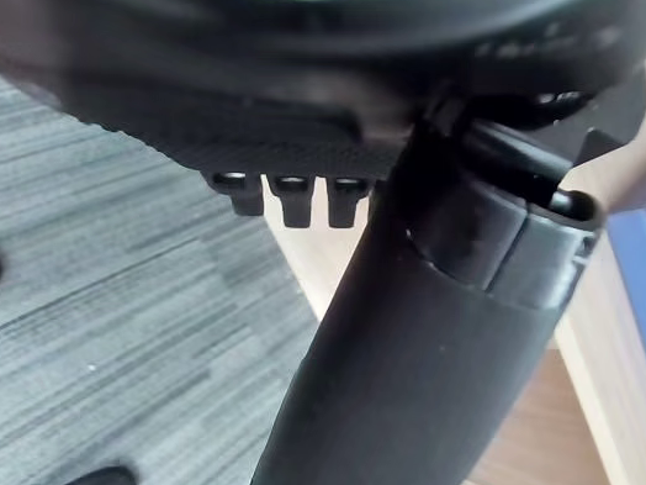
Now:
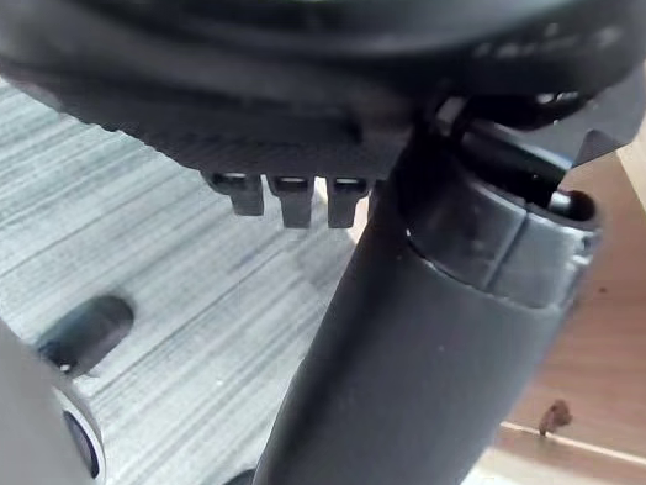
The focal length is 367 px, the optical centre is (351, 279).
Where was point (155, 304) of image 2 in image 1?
[33, 269]
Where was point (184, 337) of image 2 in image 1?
[59, 311]
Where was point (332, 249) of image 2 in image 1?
[254, 247]
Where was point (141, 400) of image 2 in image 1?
out of view
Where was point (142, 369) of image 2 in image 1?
[2, 337]
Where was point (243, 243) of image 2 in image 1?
[152, 223]
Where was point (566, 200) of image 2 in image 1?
on the gripper
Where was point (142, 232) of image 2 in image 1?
[34, 190]
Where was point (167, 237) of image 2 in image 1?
[62, 200]
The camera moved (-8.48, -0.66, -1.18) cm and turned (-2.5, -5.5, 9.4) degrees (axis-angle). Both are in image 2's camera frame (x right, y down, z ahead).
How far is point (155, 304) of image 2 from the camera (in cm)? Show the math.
Match in image 1: (33, 269)
Lens distortion: small
Without the rotation = (33, 269) rotated by (2.5, 5.5, -9.4) degrees = (91, 300)
Disparity in x = 91 - 155 = -64 px
Pixels from centre = 91 - 351 = -260 px
Depth = (focal length × move right - pixels from centre × move ahead) / disparity = (367 × (-8.48) - (-260) × (-1.18)) / (-64) = (-3112.16 - 306.8) / (-64) = -3418.96 / (-64) = 53.4 cm
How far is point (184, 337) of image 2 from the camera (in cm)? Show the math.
Match in image 1: (59, 311)
Lens distortion: small
Without the rotation = (59, 311) rotated by (2.5, 5.5, -9.4) degrees = (121, 335)
Disparity in x = 121 - 184 = -63 px
Pixels from centre = 121 - 351 = -230 px
Depth = (focal length × move right - pixels from centre × move ahead) / disparity = (367 × (-8.48) - (-230) × (-1.18)) / (-63) = (-3112.16 - 271.4) / (-63) = -3383.56 / (-63) = 53.7 cm
